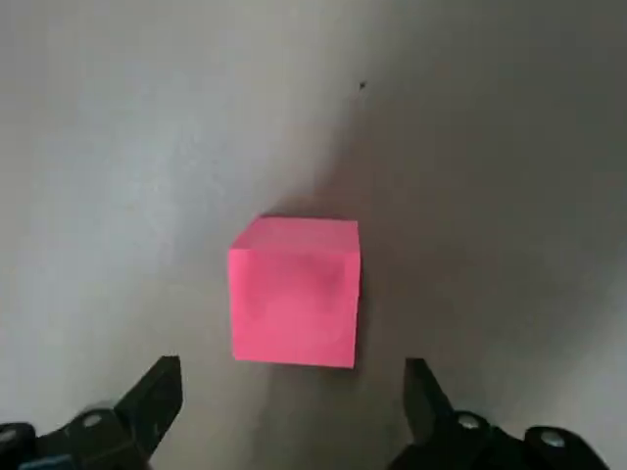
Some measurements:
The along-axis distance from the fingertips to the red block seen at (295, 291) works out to 2 cm.
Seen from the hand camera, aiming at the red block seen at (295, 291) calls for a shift up.
